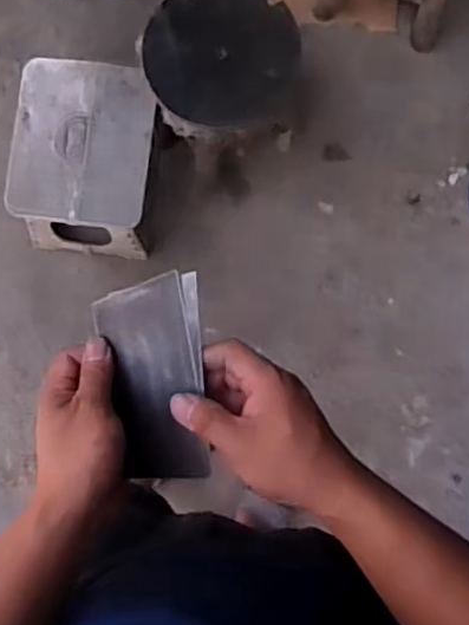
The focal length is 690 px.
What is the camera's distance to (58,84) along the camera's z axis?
3.827 ft

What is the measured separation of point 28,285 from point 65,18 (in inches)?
22.05

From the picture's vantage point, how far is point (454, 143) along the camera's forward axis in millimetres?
1464

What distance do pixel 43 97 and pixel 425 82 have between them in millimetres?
784

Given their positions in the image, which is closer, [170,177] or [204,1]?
[204,1]

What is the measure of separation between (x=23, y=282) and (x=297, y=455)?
1056 millimetres

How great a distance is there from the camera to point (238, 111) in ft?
4.002

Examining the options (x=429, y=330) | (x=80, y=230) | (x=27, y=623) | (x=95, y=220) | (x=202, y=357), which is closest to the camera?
(x=27, y=623)

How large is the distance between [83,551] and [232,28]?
0.976 meters

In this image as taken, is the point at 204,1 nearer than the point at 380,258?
Yes

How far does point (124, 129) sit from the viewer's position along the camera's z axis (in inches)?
45.73

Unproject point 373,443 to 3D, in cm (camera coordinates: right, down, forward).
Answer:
(26.6, 25.4, 134.0)

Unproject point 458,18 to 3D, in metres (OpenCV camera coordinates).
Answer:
(0.436, -0.574, 1.426)

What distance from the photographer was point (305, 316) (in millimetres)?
1387

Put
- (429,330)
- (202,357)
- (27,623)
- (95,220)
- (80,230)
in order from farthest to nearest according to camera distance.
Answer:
(429,330), (80,230), (95,220), (202,357), (27,623)

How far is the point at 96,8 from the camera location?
143.0cm

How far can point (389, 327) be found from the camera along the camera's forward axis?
141.2cm

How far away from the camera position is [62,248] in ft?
4.342

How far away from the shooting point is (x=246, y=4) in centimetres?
117.3

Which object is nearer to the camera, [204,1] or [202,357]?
[202,357]

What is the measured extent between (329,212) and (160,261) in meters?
0.350

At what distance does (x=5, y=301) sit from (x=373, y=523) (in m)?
1.103

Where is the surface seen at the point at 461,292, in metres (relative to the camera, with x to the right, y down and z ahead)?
(0.448, -0.038, 1.415)
